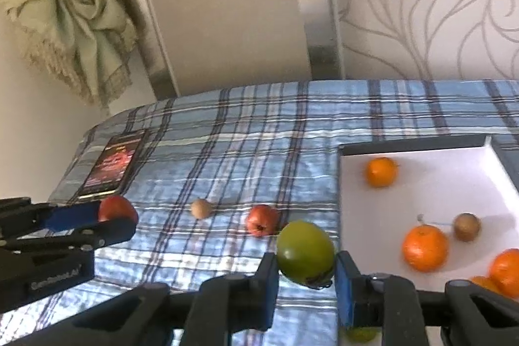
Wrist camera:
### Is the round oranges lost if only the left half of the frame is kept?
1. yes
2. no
1.

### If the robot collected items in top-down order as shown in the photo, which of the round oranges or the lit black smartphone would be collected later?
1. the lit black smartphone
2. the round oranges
2.

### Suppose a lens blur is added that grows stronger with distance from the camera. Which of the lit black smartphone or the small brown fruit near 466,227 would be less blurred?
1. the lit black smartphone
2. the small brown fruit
2.

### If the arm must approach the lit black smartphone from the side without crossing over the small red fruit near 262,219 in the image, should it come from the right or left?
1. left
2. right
1.

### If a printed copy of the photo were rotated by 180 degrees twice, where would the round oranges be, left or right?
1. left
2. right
2.

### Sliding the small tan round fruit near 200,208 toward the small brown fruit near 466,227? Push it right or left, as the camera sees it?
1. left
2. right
2.

